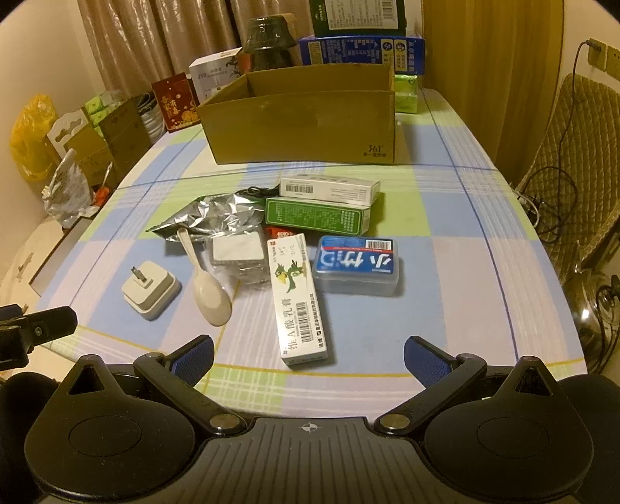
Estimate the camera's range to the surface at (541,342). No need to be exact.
about 218 millimetres
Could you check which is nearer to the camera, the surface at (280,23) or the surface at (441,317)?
the surface at (441,317)
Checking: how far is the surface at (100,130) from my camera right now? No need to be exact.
about 928 millimetres
